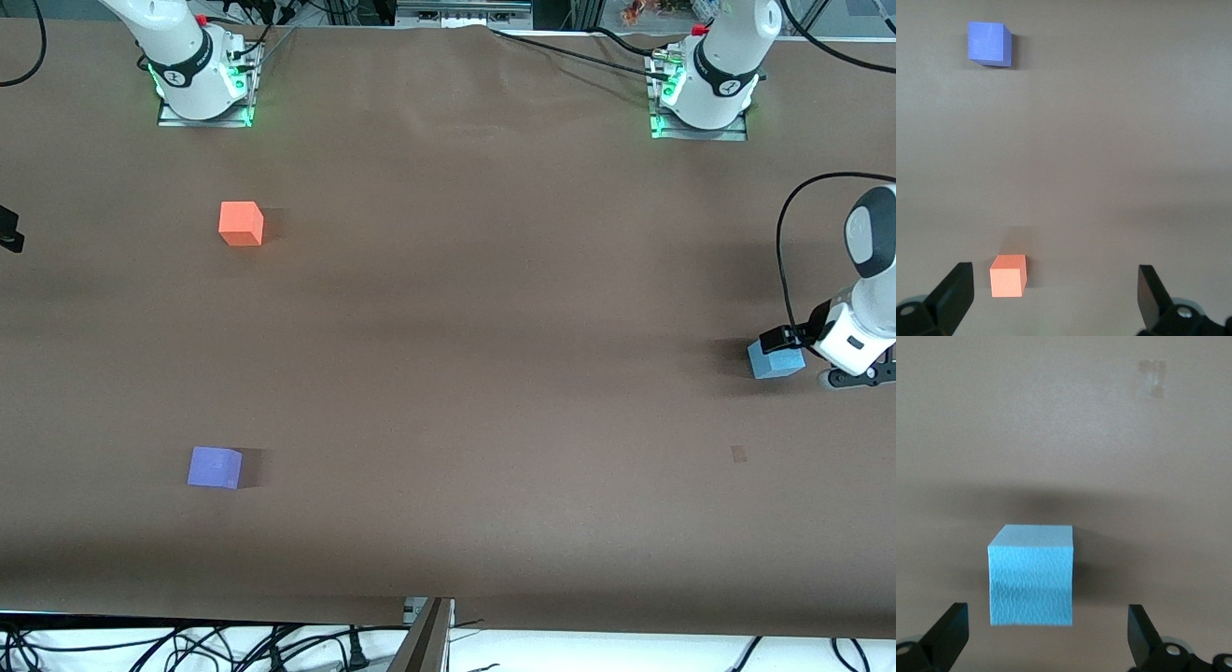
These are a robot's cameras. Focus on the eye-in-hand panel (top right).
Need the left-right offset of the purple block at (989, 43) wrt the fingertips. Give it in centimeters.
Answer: 13.2 to the left
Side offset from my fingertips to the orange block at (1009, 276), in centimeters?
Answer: 11.9 to the left
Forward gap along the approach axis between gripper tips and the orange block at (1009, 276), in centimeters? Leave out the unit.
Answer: 37.0
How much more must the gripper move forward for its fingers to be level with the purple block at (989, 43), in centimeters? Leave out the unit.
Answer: 33.5
